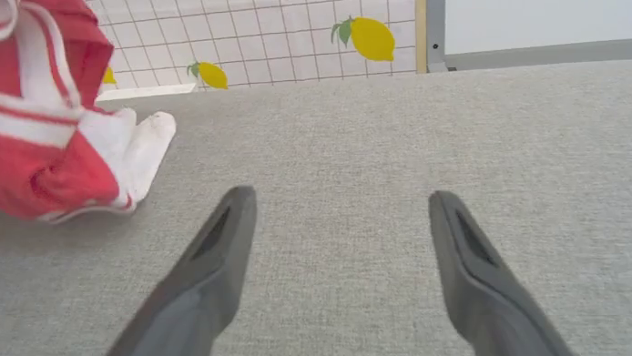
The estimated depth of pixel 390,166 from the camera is 10.3 in.
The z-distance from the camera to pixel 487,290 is 3.3 in.
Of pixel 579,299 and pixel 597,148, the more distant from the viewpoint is pixel 597,148.
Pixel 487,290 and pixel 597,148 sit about 8.5 in from each other.
